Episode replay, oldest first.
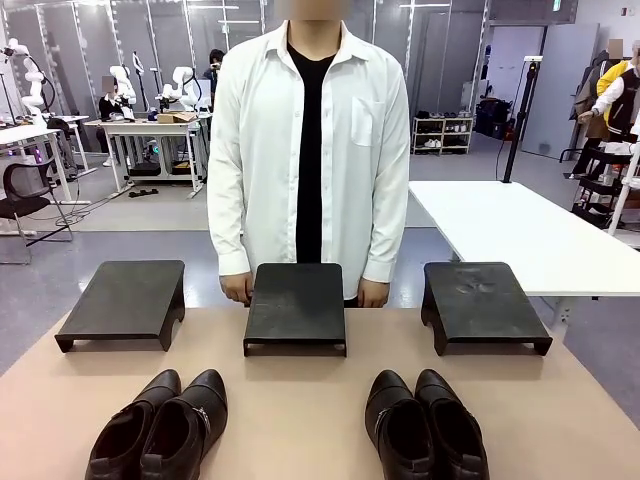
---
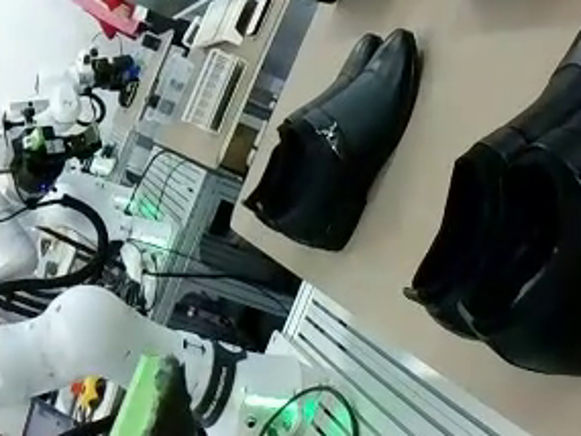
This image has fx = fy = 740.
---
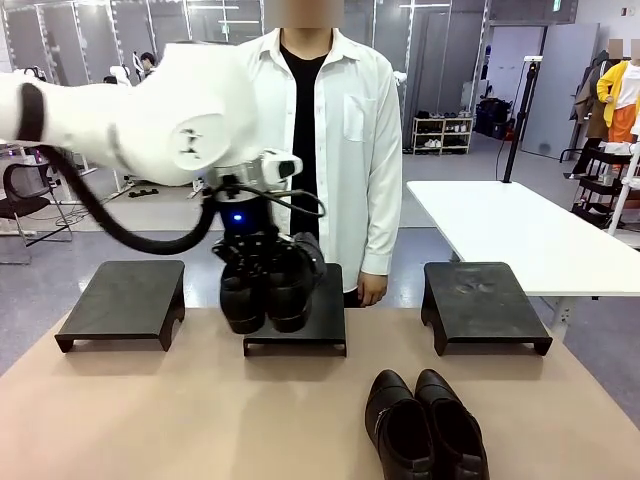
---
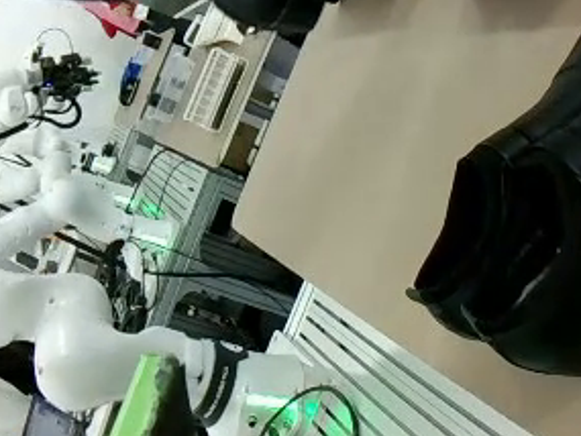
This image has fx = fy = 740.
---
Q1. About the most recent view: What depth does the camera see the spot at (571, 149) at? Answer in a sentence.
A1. In camera coordinates, the spot at (571, 149) has a depth of 42.5 centimeters.

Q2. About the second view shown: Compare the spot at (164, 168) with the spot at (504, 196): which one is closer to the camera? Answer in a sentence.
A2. When the spot at (164, 168) and the spot at (504, 196) are compared by distance to the camera, the closer is the spot at (504, 196).

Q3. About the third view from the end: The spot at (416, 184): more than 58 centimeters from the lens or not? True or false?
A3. True

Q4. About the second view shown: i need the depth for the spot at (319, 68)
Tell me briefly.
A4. The spot at (319, 68) is at a depth of 112.1 centimeters.

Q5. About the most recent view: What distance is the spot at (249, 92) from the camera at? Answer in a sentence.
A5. The distance from the camera to the spot at (249, 92) is 207.1 centimeters.

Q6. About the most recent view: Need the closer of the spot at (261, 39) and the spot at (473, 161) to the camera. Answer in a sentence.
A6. Comparing the spot at (261, 39) with the spot at (473, 161), the nearer to the camera is the spot at (473, 161).

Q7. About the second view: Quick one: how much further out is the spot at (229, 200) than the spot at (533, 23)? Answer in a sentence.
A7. Seen from the camera, the spot at (229, 200) lies further off than the spot at (533, 23) by about 146.4 centimeters.

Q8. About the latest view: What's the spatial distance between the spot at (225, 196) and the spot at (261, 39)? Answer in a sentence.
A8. The distance of the spot at (225, 196) from the spot at (261, 39) is about 47.2 centimeters.

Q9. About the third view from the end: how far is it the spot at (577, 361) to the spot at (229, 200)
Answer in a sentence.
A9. The segment joining the spot at (577, 361) and the spot at (229, 200) has a length of 172.4 centimeters.

